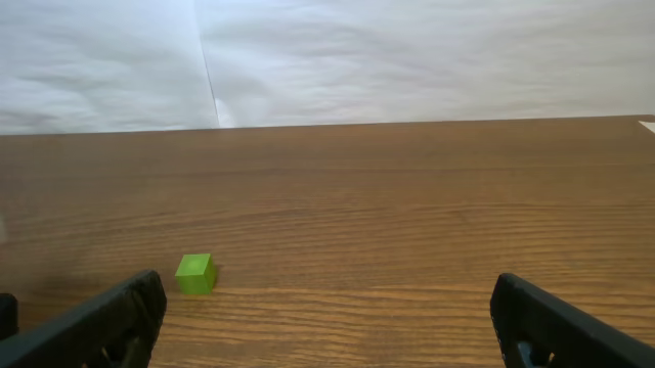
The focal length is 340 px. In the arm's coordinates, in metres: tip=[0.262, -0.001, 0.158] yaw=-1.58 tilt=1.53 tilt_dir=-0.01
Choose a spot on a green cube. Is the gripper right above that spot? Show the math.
Green cube: at (197, 270)
Going straight down, the gripper lands: below the picture
Gap right in the picture: about -0.129 m
Gap up in the picture: about 0.155 m
Picture right, in the arm's axes = (cos(yaw), sin(yaw)) = (cos(-1.58), sin(-1.58)) = (-0.009, -1.000)
Picture up, in the arm's axes = (-sin(yaw), cos(yaw)) = (1.000, -0.009)
Move = gap right * picture right + gap up * picture up = -0.129 * (-0.009, -1.000) + 0.155 * (1.000, -0.009) = (0.156, 0.128) m
Target = tip + move = (0.262, -0.001) + (0.156, 0.128) = (0.418, 0.127) m
Length of the move = sqrt(0.156^2 + 0.128^2) = 0.202 m
Lined up (within 0.02 m)? 0.202 >= 0.02, so no
